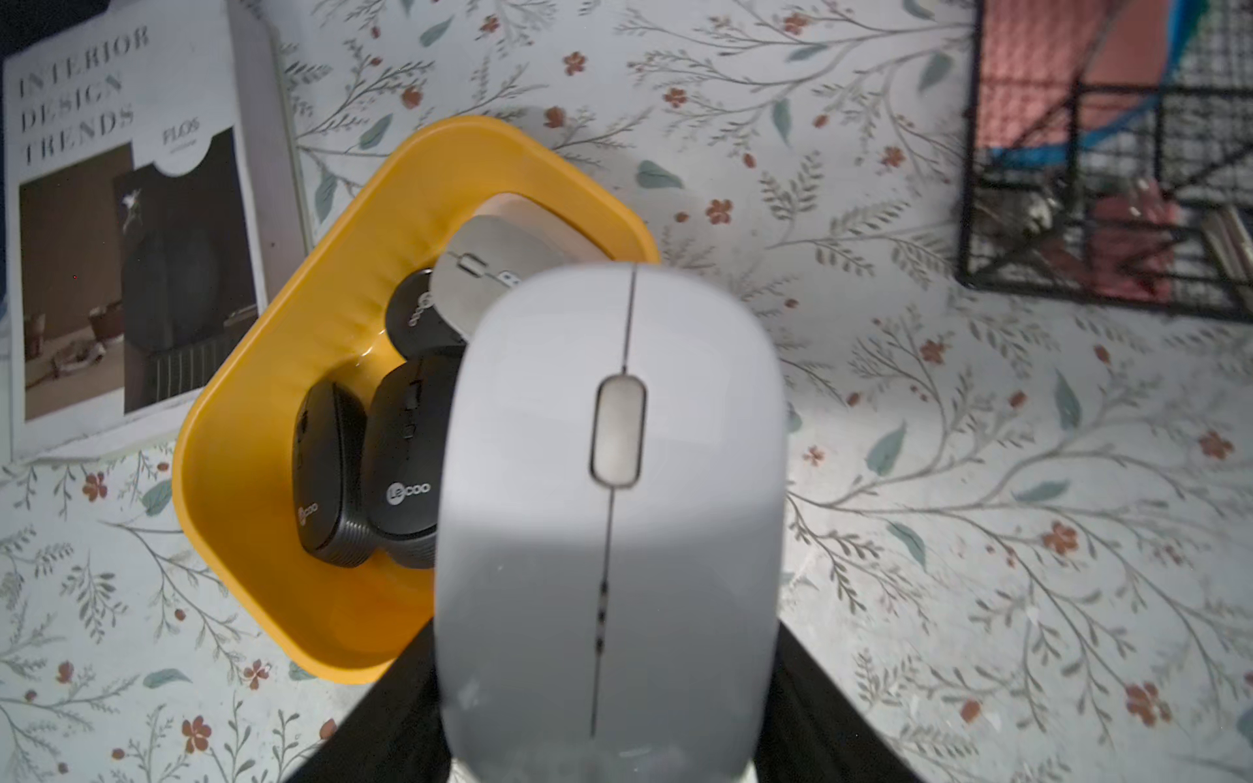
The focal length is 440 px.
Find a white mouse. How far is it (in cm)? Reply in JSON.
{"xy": [611, 550], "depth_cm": 6.4}
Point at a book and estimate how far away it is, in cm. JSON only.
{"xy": [158, 237], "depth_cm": 26.8}
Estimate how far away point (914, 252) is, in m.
0.26
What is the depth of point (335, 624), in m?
0.22
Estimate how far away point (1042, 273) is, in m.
0.25
